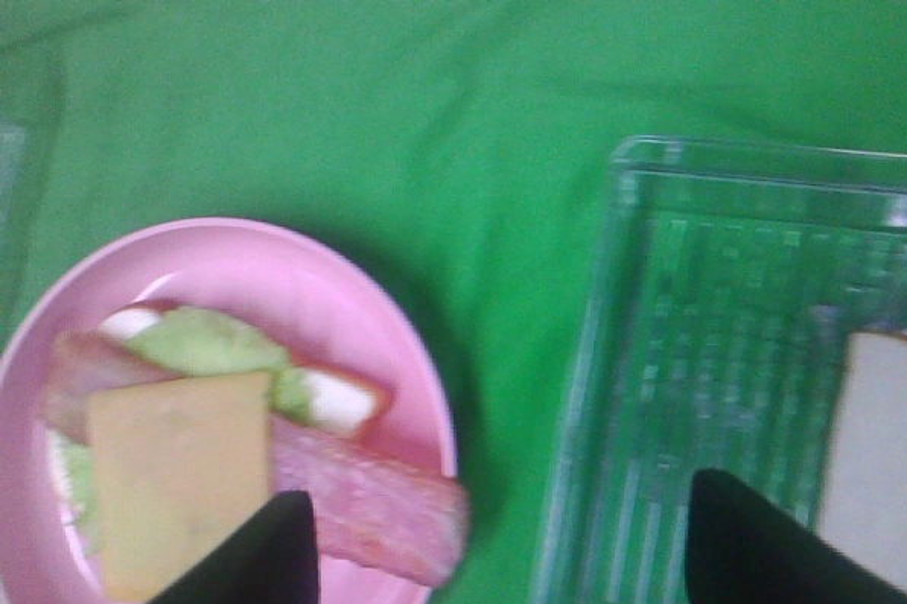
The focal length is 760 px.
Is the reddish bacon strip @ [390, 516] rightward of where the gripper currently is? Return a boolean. false
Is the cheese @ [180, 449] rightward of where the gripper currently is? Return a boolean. false
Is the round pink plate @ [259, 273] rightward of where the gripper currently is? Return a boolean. false
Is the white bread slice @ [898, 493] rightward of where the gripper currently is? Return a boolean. true
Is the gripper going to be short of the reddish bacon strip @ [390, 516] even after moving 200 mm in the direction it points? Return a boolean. false
